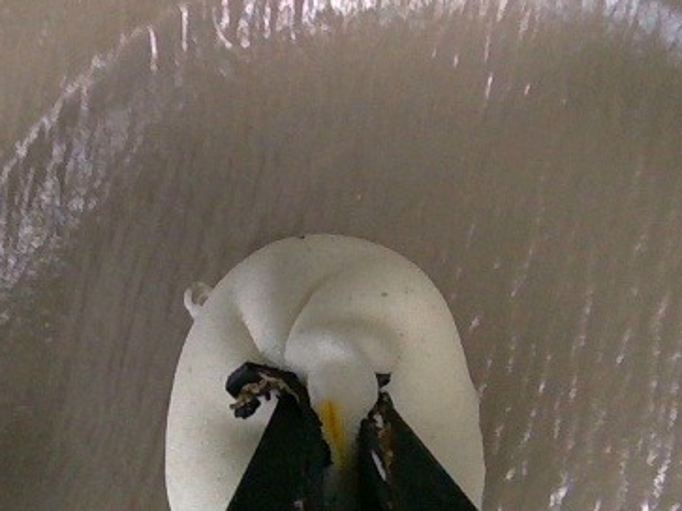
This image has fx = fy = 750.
Is point (x=93, y=395) less than 0.085 meters away from where the picture was taken? Reply YES or NO.
=> NO
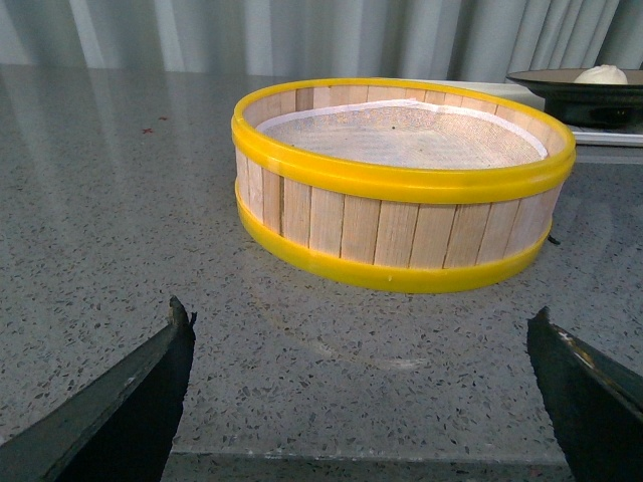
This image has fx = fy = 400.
Is point (x=593, y=279) less than 0.47 meters away from where the picture was taken? Reply YES or NO.
=> YES
